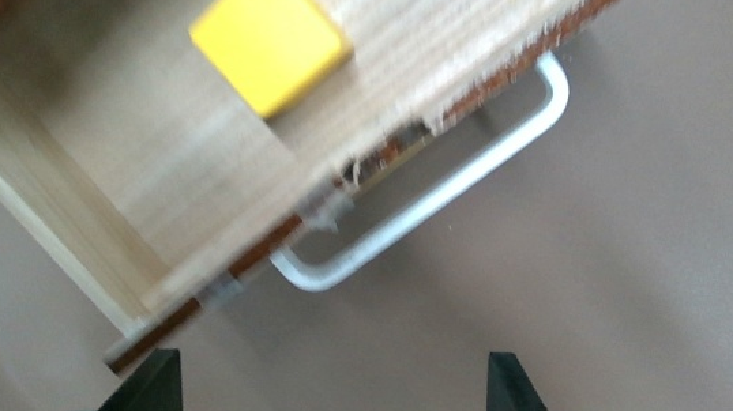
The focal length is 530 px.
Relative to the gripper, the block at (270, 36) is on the left.
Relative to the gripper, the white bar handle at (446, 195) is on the right.
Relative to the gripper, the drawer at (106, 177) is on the left.
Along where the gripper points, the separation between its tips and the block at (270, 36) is 2.8 in.
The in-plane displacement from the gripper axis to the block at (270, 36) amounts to 1.2 in left and 4.4 in up.
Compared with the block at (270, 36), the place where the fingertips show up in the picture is lower.
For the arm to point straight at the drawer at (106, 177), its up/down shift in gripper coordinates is 1.8 in up.
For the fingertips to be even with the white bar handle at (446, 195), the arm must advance 3.8 in.
